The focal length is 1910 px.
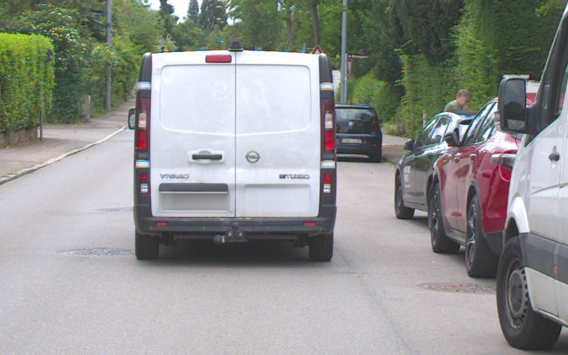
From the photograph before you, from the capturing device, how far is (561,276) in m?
10.2

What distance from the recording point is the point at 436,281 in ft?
52.8

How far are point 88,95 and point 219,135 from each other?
6054cm

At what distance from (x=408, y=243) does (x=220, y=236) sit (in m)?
4.17

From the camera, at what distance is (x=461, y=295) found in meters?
15.0

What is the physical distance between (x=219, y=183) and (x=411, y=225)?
277 inches

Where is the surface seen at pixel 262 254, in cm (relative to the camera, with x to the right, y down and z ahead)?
(-21, 73, 1828)

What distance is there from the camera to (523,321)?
11.9 metres

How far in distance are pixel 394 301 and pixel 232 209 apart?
8.79ft

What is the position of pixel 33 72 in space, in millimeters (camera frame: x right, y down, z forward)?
(-6885, -2853, 52385)

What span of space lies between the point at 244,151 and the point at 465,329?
421 cm

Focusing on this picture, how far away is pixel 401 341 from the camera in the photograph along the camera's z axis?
1203 centimetres

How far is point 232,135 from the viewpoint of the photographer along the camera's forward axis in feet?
54.3

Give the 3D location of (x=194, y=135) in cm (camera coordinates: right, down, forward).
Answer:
(-78, -37, 1658)

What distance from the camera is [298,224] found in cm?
1648

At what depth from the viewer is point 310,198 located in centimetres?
1660

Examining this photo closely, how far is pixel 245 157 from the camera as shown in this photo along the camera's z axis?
16.5 meters
